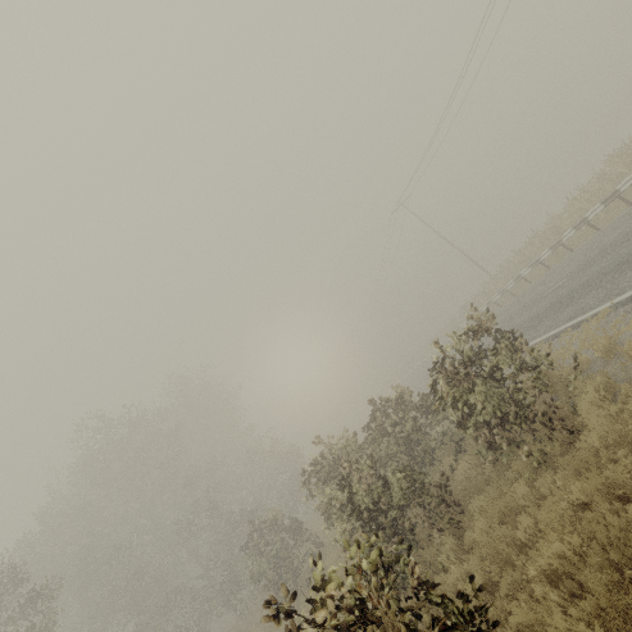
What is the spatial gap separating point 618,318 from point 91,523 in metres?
30.0

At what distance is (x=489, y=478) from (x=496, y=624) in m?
6.10

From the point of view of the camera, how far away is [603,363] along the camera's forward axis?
9.28 m

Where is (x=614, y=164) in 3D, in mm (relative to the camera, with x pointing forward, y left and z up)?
(20232, -14456, 7398)

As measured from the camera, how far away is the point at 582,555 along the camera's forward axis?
5.62m

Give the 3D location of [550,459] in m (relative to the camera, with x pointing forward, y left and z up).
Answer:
(8.08, -4.40, -2.69)

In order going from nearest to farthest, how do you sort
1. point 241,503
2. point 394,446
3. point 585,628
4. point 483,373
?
point 585,628 → point 483,373 → point 394,446 → point 241,503

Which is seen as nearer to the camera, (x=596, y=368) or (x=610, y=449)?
(x=610, y=449)

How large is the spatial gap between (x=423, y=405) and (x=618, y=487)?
25.1 feet

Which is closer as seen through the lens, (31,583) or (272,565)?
(272,565)

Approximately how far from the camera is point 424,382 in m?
34.4

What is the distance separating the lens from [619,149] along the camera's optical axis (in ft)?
70.1

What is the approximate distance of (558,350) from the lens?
12.0 meters

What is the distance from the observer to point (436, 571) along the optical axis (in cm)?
888

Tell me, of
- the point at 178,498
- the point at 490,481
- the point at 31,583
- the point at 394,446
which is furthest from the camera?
the point at 178,498

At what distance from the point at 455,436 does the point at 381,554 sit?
9.66 meters

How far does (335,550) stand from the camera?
17104 mm

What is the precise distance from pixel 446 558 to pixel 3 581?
51.2ft

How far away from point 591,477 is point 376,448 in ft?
25.8

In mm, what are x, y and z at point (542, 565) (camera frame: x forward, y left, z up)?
(5659, -2950, -3256)

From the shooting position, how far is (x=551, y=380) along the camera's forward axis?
965 centimetres

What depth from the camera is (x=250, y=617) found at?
24152 mm

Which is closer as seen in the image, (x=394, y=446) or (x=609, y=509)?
(x=609, y=509)
